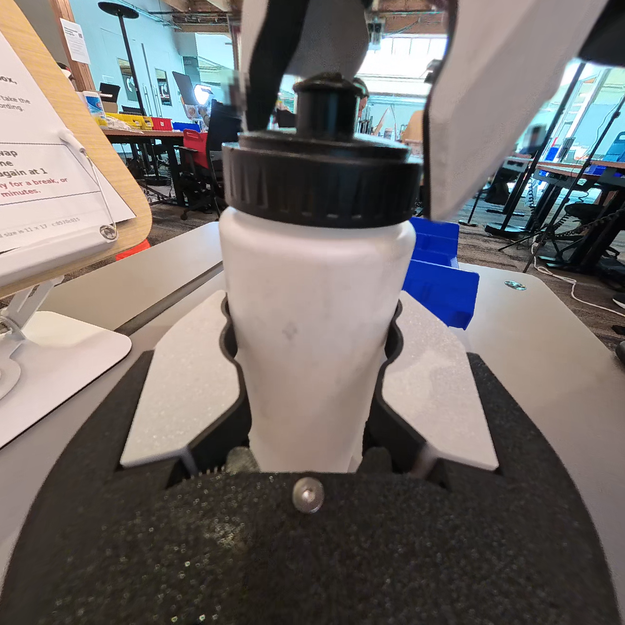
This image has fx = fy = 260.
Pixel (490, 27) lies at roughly 4.6cm from the camera.
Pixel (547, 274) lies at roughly 230.5cm from the camera.
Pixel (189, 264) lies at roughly 46.6cm from the camera.
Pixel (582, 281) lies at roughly 225.7cm from the camera.
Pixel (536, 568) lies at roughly 4.3cm from the camera.
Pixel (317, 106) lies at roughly 7.2cm from the camera.
